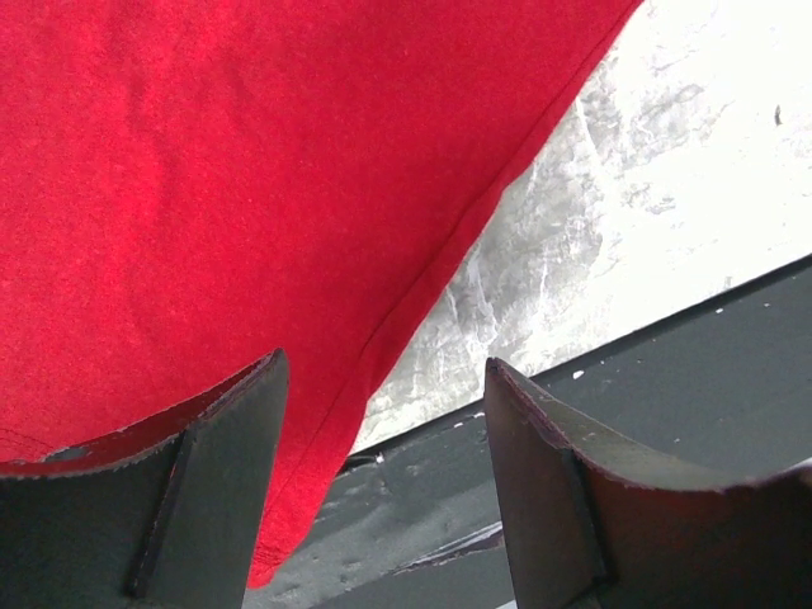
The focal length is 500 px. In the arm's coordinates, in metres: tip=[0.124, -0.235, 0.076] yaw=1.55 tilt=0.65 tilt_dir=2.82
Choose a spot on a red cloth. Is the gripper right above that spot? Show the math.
Red cloth: at (237, 180)
Spot straight below the gripper: (357, 309)
Error right in the picture ≈ -0.044 m
Error up in the picture ≈ 0.052 m
Picture right, in the arm's axes = (cos(yaw), sin(yaw)) = (cos(1.55), sin(1.55)) = (0.021, 1.000)
Picture up, in the arm's axes = (-sin(yaw), cos(yaw)) = (-1.000, 0.021)
Move = error right · picture right + error up · picture up = -0.044 · (0.021, 1.000) + 0.052 · (-1.000, 0.021) = (-0.053, -0.043) m
Target = tip + move = (0.124, -0.235) + (-0.053, -0.043) = (0.071, -0.278) m
Length of the move = √((-0.053)² + (-0.043)²) = 0.068 m
Lined up (within 0.02 m)? 0.068 ≥ 0.02, so no
